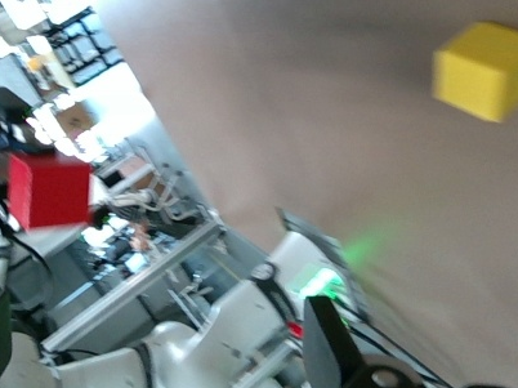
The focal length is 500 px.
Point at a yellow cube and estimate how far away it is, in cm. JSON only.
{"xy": [489, 70], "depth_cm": 34.3}
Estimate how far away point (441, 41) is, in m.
0.426
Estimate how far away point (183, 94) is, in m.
1.158
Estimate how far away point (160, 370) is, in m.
0.881
